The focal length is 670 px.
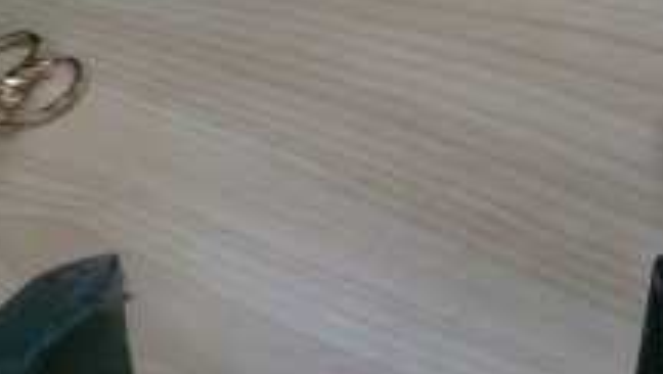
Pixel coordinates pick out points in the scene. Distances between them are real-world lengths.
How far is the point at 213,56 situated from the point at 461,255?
0.339 ft

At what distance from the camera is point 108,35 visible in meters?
0.22

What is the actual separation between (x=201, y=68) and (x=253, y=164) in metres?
0.04

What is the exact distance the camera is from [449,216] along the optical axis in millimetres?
163

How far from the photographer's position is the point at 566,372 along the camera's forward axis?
13.6 cm

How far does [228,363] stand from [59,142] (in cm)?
9.2

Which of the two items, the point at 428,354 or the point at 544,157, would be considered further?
the point at 544,157

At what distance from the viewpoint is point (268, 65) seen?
0.20 m

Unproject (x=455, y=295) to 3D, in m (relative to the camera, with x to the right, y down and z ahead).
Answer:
(0.028, 0.025, 0.150)

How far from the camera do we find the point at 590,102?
0.18m

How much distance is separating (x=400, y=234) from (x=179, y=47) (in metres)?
0.10

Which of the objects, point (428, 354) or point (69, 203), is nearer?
point (428, 354)

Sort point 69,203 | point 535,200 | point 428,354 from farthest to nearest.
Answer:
point 69,203
point 535,200
point 428,354

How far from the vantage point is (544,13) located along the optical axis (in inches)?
7.94

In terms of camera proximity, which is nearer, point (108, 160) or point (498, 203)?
point (498, 203)

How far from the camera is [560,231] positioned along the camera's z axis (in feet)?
0.51

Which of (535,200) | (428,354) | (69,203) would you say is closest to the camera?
(428,354)

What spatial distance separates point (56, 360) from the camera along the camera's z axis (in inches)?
2.73

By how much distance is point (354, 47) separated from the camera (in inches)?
8.04

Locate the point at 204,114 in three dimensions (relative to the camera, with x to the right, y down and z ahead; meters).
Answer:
(-0.037, -0.020, 0.196)

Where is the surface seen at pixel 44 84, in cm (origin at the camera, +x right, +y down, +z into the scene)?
(-9.0, -3.2, 21.3)

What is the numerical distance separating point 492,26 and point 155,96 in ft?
0.34
